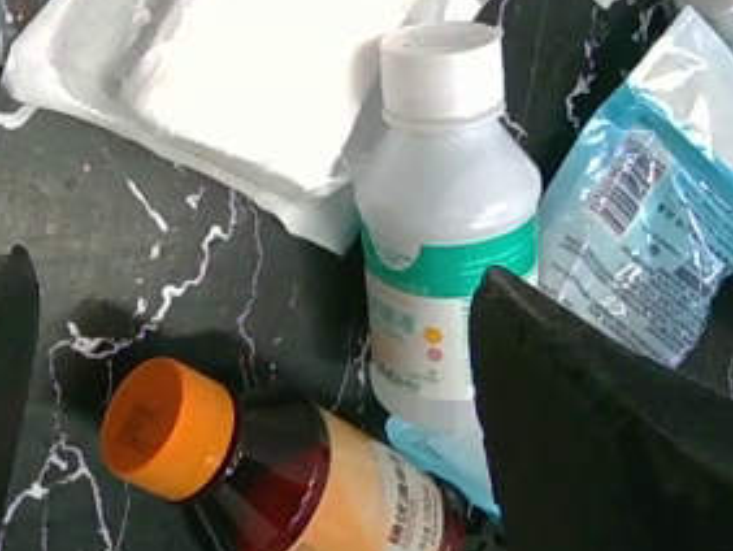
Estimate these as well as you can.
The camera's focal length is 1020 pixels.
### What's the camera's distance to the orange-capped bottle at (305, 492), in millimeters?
about 240mm

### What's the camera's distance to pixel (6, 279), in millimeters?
about 133mm

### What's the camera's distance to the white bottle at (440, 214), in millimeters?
about 241mm

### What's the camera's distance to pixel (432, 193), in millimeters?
about 241mm

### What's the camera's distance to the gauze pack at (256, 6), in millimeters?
about 223mm

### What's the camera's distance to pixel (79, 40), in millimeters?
about 206mm

